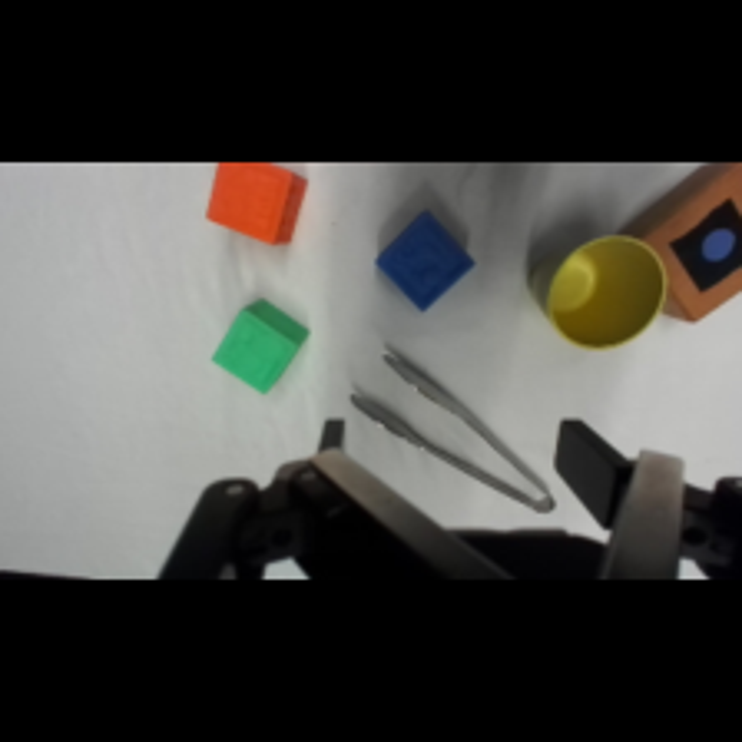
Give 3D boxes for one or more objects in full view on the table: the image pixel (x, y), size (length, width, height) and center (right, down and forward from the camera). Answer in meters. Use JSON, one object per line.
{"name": "yellow cup", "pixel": [607, 293], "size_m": [0.081, 0.074, 0.080], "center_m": [0.169, -0.066, 0.314]}
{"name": "green cube", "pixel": [260, 346], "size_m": [0.061, 0.057, 0.051], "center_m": [-0.094, -0.026, 0.363]}
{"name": "metal tongs", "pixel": [432, 392], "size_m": [0.215, 0.064, 0.015], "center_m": [0.086, 0.066, 0.396]}

